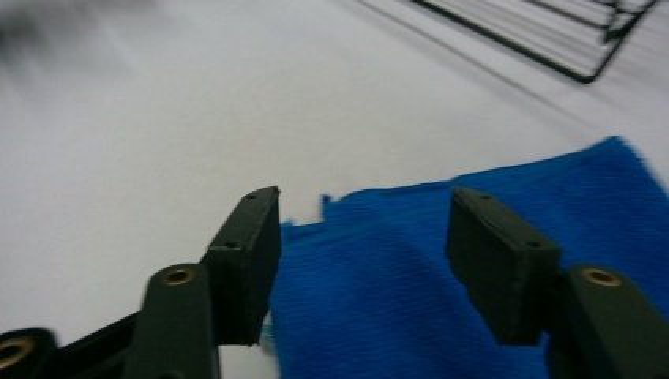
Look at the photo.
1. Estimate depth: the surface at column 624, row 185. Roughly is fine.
Around 15 cm
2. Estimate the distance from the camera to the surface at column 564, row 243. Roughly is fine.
Around 14 cm
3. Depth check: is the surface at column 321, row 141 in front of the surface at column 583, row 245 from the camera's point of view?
No
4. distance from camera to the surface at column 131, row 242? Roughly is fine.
Around 17 cm
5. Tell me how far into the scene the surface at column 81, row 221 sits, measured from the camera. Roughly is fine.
Around 18 cm
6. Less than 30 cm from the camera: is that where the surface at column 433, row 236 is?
Yes
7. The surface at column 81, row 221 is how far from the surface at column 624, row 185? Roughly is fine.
Around 27 cm
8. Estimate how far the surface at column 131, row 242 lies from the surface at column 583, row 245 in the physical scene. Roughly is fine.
Around 21 cm
